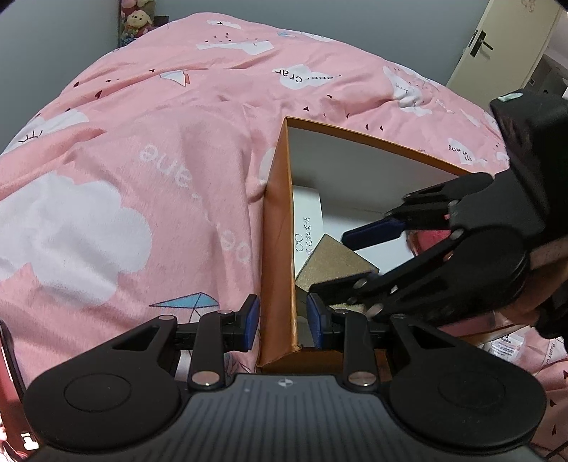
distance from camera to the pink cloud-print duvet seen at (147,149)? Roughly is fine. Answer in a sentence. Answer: Looking through the camera, the pink cloud-print duvet seen at (147,149) is about 19 centimetres away.
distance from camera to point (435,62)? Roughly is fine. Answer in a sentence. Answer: Looking through the camera, point (435,62) is about 156 centimetres away.
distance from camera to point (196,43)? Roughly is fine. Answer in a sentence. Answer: Looking through the camera, point (196,43) is about 57 centimetres away.
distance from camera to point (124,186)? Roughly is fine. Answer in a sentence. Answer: Looking through the camera, point (124,186) is about 16 centimetres away.
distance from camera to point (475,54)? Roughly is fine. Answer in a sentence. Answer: Looking through the camera, point (475,54) is about 134 centimetres away.
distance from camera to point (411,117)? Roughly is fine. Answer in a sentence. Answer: Looking through the camera, point (411,117) is about 64 centimetres away.
